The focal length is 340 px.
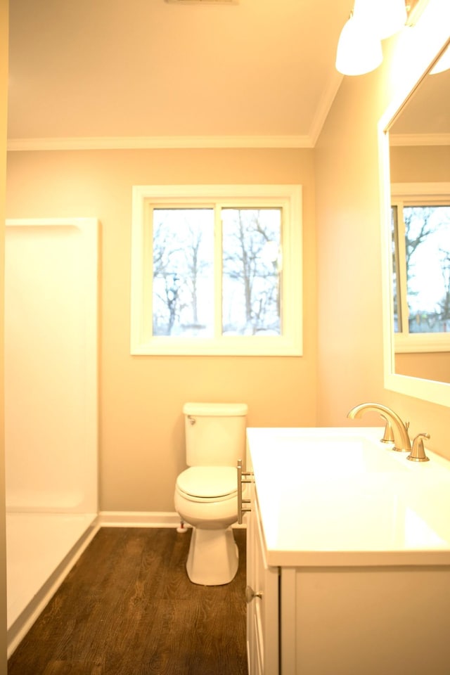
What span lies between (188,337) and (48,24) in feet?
5.56

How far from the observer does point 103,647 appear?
4.36 feet

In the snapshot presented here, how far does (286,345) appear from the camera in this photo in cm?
230

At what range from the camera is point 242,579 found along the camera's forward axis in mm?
1731

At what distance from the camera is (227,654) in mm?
1303

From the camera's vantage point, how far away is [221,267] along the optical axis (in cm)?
236

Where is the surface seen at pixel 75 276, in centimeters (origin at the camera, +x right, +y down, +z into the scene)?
(-101, -41, 232)

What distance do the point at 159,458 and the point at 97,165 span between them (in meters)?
2.01

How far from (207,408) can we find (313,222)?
1399mm

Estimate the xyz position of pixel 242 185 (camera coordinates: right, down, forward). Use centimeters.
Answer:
(11, -101, 228)

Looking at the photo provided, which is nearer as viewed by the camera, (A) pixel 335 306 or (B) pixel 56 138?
(A) pixel 335 306

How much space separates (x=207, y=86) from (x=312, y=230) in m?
1.03

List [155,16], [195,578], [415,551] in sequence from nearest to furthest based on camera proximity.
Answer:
[415,551]
[155,16]
[195,578]

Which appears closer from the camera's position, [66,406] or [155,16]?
[155,16]

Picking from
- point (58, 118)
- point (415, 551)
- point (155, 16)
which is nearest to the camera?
point (415, 551)

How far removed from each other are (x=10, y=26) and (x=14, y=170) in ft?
3.31

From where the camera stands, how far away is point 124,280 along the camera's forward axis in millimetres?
2303

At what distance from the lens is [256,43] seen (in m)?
1.57

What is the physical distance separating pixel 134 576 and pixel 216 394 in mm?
1066

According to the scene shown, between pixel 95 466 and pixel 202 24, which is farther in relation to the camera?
pixel 95 466

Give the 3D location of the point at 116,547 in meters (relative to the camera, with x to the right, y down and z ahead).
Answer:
(-0.64, 1.23, 2.01)

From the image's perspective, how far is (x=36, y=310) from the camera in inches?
92.3

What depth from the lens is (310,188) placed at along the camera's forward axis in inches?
89.8
